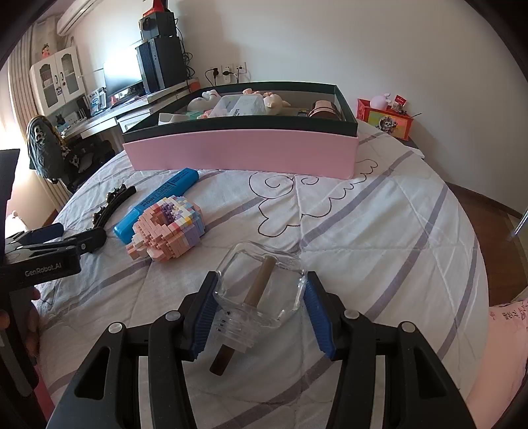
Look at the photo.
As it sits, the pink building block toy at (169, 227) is 2.1 cm tall.
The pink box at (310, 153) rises 3.9 cm from the table.
